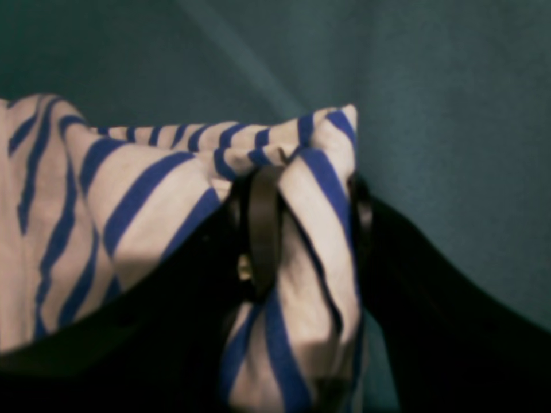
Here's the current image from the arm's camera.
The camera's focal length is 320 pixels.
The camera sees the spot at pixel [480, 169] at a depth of 9.8 centimeters.
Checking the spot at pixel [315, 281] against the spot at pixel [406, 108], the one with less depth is the spot at pixel [315, 281].
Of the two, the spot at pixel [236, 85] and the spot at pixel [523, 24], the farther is the spot at pixel [236, 85].
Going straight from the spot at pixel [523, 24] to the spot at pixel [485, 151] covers 4.2 centimeters.
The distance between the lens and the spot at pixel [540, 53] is 8.9 centimeters.
